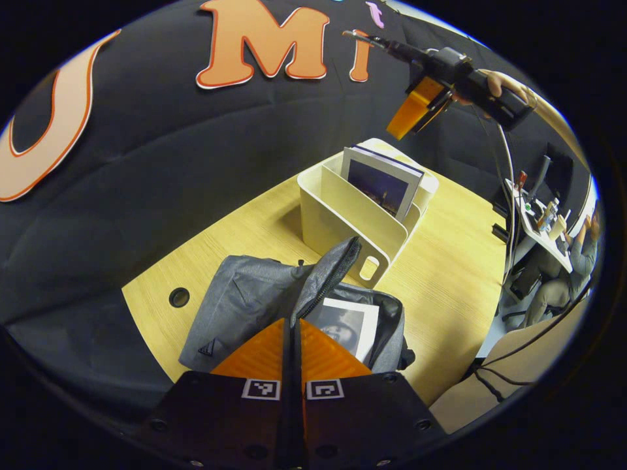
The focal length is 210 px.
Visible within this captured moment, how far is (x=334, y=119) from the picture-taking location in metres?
0.597

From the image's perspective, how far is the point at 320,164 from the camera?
16.76 inches

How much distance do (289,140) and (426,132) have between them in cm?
109.0

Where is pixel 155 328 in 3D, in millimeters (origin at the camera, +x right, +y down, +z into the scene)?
(-348, 245, 326)

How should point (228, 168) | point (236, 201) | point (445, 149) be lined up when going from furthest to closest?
point (445, 149) > point (236, 201) > point (228, 168)

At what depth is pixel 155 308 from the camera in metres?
0.358

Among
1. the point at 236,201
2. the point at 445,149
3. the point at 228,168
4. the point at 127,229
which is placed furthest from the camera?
the point at 445,149

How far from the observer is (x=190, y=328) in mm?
343

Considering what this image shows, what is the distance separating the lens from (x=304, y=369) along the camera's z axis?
79 millimetres

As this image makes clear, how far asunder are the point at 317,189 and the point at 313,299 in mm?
350

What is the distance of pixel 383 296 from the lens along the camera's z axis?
1.223 feet

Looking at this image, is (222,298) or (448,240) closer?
(222,298)

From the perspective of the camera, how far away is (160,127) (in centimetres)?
23.0

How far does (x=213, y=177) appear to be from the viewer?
420mm

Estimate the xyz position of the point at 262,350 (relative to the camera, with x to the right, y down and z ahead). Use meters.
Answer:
(-0.025, 0.070, 0.093)

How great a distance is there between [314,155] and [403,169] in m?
0.419

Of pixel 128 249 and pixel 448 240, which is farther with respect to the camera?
pixel 448 240

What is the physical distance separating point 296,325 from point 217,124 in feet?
1.345

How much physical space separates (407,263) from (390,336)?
227 millimetres

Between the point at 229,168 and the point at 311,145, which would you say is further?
the point at 311,145

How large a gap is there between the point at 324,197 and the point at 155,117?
40.3 centimetres

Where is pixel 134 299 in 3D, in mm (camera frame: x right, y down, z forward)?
(-448, 189, 361)

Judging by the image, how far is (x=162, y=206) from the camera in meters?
0.352
